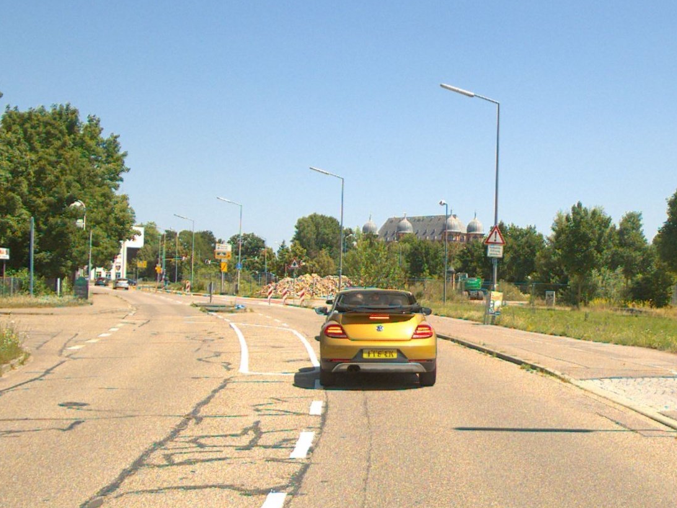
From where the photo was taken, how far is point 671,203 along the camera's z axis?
53.6m

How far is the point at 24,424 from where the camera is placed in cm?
1177

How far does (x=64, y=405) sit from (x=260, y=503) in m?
6.85

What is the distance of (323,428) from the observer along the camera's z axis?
11068 millimetres

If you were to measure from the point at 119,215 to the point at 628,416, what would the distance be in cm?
6930

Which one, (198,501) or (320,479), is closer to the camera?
(198,501)

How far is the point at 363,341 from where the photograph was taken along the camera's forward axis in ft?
46.9

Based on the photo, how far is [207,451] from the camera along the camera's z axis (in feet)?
31.3

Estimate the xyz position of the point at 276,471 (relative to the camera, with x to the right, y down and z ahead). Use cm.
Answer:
(-53, 175, 852)

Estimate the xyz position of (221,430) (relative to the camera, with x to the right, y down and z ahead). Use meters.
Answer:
(-1.26, 1.82, 10.91)

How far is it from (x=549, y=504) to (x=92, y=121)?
77.2 metres

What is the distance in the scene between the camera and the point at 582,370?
17151mm

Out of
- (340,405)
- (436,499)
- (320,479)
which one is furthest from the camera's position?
(340,405)

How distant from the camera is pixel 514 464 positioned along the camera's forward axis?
870cm

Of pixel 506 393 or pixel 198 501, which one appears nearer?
pixel 198 501

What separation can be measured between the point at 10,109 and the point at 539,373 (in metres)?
46.0

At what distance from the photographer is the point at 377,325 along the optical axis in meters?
14.4

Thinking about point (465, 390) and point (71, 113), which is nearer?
point (465, 390)

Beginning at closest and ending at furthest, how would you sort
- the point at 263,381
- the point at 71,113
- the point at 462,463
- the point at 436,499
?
1. the point at 436,499
2. the point at 462,463
3. the point at 263,381
4. the point at 71,113

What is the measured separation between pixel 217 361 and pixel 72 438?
9702mm

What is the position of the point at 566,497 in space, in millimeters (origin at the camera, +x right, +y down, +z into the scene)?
(1675, 1711, 7209)

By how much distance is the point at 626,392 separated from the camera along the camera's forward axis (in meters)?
14.3

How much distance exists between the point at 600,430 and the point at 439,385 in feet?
13.7
